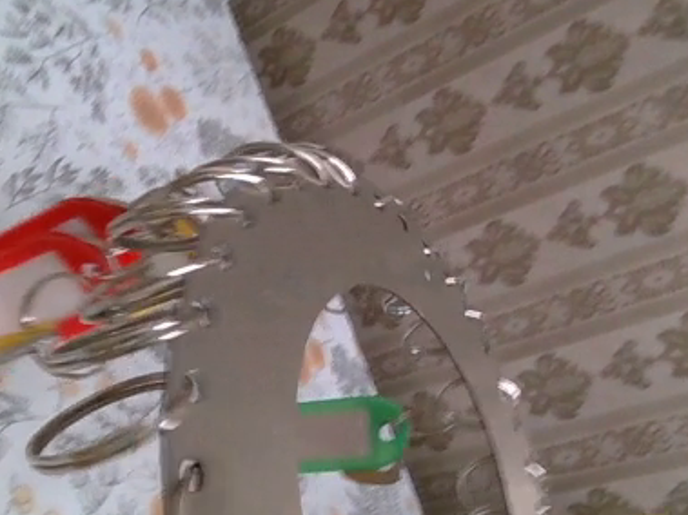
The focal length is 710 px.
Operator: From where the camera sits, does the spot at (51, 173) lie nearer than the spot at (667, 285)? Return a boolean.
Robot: True
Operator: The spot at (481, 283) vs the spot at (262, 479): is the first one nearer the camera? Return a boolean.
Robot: False
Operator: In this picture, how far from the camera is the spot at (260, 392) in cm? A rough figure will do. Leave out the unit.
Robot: 10
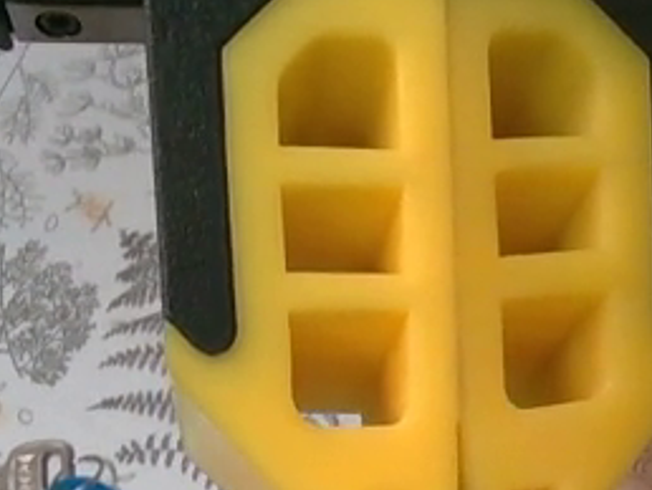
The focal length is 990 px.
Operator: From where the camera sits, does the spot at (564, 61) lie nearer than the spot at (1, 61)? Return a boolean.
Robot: True
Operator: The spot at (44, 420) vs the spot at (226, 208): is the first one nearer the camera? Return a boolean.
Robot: False
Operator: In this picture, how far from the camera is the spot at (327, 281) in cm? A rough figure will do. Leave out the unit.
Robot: 9
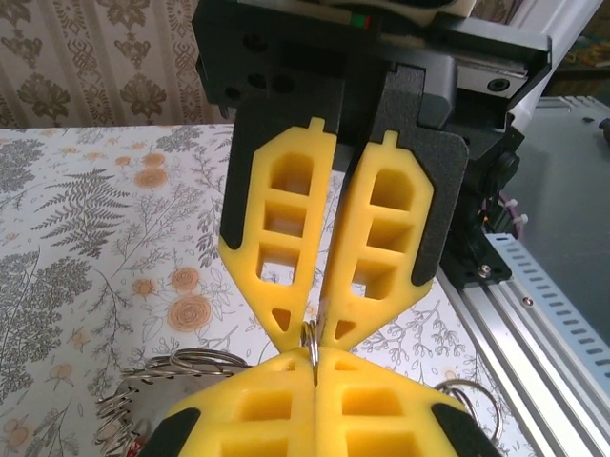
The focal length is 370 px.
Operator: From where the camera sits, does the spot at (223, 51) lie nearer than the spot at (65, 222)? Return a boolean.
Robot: True
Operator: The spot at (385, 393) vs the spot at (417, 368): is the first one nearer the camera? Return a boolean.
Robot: True
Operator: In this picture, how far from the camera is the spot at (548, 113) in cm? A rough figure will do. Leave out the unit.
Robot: 73
